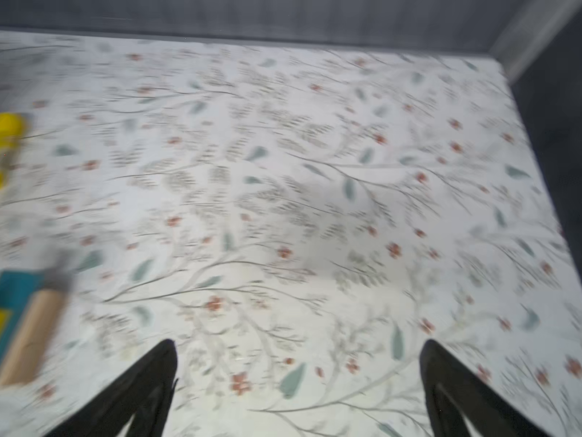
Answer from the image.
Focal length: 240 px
If you measured from the camera, would the point at (x=410, y=382) or the point at (x=222, y=199) be closer? -> point at (x=410, y=382)
Which has more distance from the camera: the point at (x=222, y=122) or the point at (x=464, y=203)? -> point at (x=222, y=122)
Looking at this photo, would you say the point at (x=89, y=374) is nearer to the camera than the point at (x=154, y=351)? -> No.
What distance is the point at (x=449, y=364) from the camera at? [mm] A rough figure will do. -> 79
Q: distance between the point at (x=154, y=351) and the point at (x=449, y=364)? [mm] A rough figure will do. -> 98
Give an estimate of the distance between the point at (x=89, y=374) and the point at (x=464, y=203). [mm] A rough figure will do. -> 446
